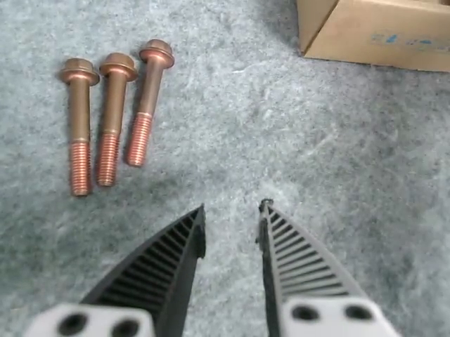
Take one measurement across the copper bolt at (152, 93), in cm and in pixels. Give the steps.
Physical span ~ 7.0 cm
Opposite edges: (144, 160), (159, 40)
Span in pixels = sqrt((159 - 144)**2 + (160 - 40)**2) = 121 px
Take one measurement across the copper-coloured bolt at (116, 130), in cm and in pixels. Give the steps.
Physical span ~ 6.8 cm
Opposite edges: (115, 176), (118, 53)
Span in pixels = sqrt((118 - 115)**2 + (176 - 53)**2) = 123 px
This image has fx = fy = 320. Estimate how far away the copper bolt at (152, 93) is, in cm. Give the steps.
Depth = focal length * physical span / span in pixels = 320 * 7.0 / 121 = 18.5 cm
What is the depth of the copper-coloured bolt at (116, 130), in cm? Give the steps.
Depth = focal length * physical span / span in pixels = 320 * 6.8 / 123 = 17.7 cm
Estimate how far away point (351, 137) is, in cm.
19.8
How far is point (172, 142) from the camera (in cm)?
18.1
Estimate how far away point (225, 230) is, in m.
0.171
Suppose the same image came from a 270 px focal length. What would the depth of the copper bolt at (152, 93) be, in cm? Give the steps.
Depth = focal length * physical span / span in pixels = 270 * 7.0 / 121 = 15.6 cm
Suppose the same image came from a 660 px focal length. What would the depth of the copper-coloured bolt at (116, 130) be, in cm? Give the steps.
Depth = focal length * physical span / span in pixels = 660 * 6.8 / 123 = 36.5 cm
